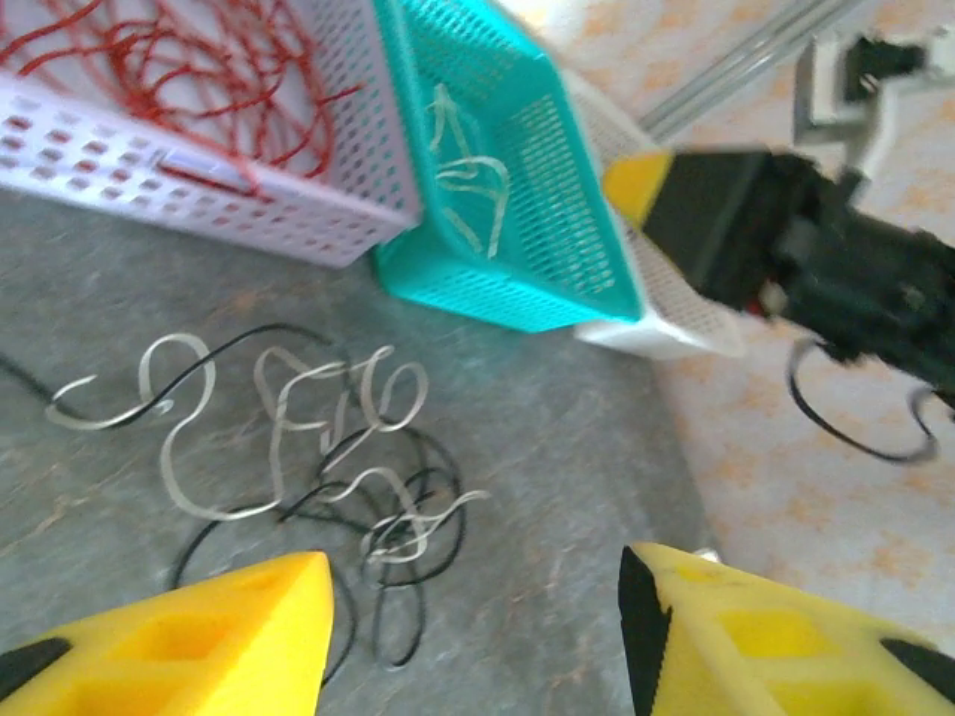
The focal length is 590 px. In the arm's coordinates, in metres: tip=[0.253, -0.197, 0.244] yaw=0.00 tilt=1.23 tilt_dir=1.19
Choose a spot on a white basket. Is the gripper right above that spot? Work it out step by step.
White basket: pixel (70, 149)
Where the gripper would land: (54, 691)
Error right in the image ~ -0.086 m (as if seen from straight overhead; perspective puts the point's pixel right of the landing spot)
Error up in the image ~ 0.212 m
Image right, in the arm's axes = (cos(yaw), sin(yaw)) = (cos(0.00), sin(0.00)) = (1.000, 0.000)
Image up, in the arm's axes = (-sin(yaw), cos(yaw)) = (0.000, 1.000)
Move = error right * image right + error up * image up = -0.086 * (1.000, 0.000) + 0.212 * (0.000, 1.000) = (-0.086, 0.212) m
Goal = tip + move = (0.253, -0.197) + (-0.086, 0.212) = (0.167, 0.015) m
Distance to move = sqrt((-0.086)**2 + 0.212**2) = 0.229 m
Lined up (within 0.02 m)? 0.229 >= 0.02, so no
